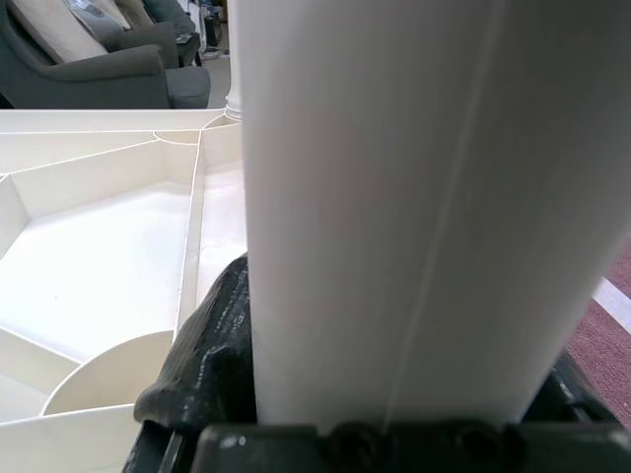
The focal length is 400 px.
Prompt: From where this photo was taken, how far away is the spot at pixel (173, 209)?
A. 250 mm B. 358 mm
Response: B. 358 mm

Prompt: So is the spot at pixel (347, 437) further from the camera than 50 mm, would you say?
A. No B. Yes
Response: B. Yes

Prompt: Camera distance of the spot at pixel (336, 210)?
A. 39 mm B. 77 mm C. 28 mm D. 55 mm
Response: D. 55 mm

